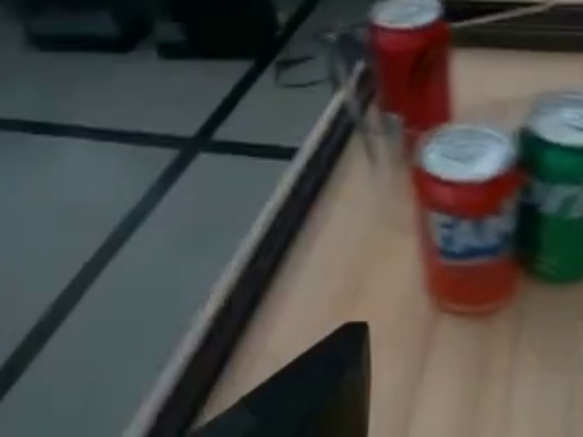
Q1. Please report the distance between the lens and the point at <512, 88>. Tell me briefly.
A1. The camera is separated from the point at <512, 88> by 574 mm.

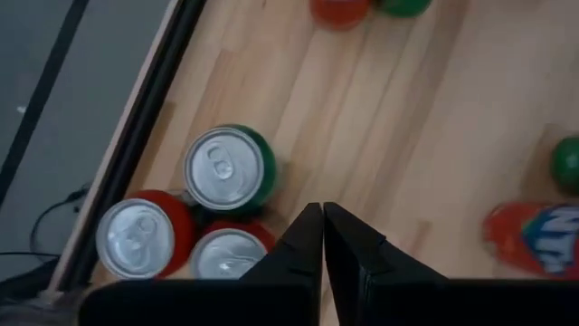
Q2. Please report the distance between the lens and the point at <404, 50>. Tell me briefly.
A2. The camera is separated from the point at <404, 50> by 308 mm.

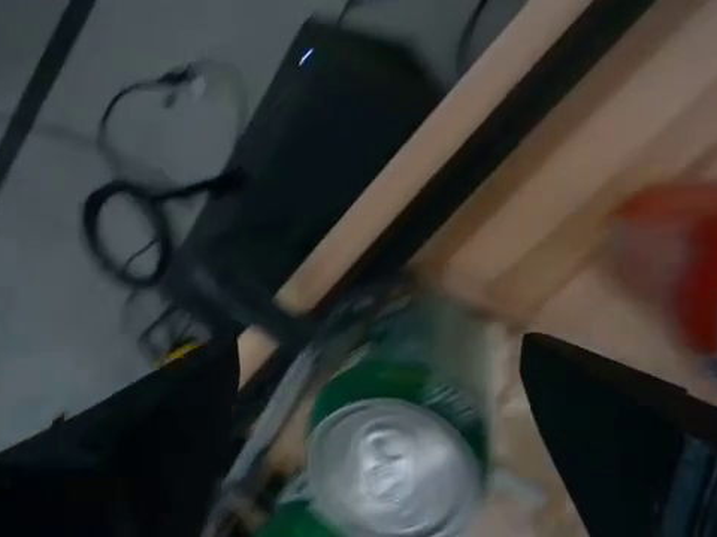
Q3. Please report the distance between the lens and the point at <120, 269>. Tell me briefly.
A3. The camera is separated from the point at <120, 269> by 1355 mm.

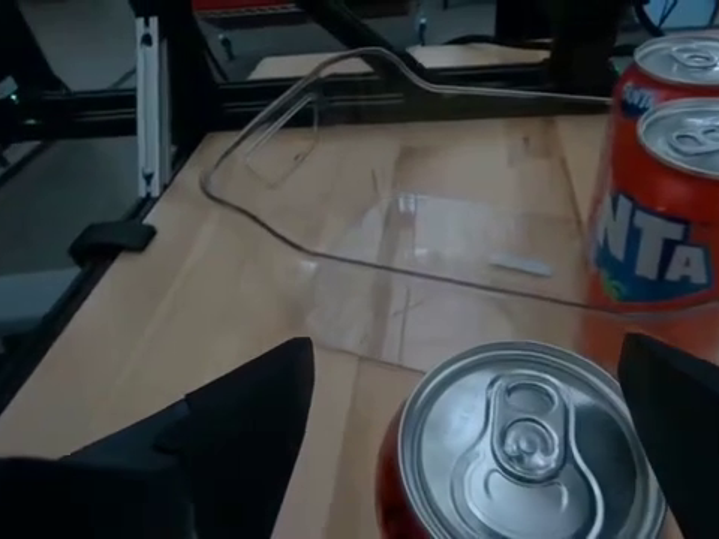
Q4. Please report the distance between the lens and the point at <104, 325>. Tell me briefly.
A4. The camera is separated from the point at <104, 325> by 333 mm.

